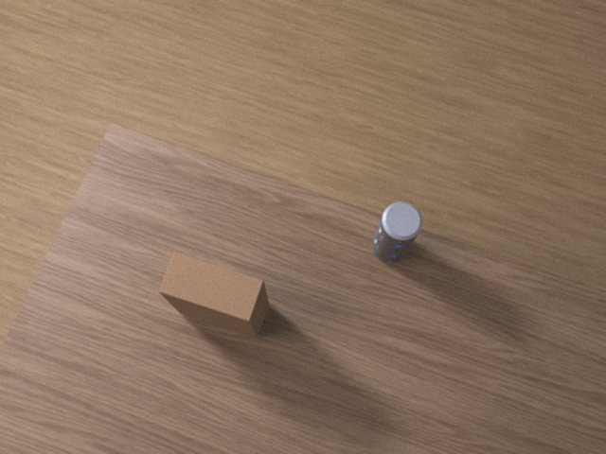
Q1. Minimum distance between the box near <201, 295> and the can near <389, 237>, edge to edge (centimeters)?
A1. 17.2 cm.

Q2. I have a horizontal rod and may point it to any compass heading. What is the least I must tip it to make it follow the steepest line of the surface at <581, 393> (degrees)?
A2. 0 deg.

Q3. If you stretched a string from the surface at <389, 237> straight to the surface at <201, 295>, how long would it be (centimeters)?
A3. 25.7 cm.

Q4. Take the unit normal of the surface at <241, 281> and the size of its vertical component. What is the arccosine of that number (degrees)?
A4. 0 deg.

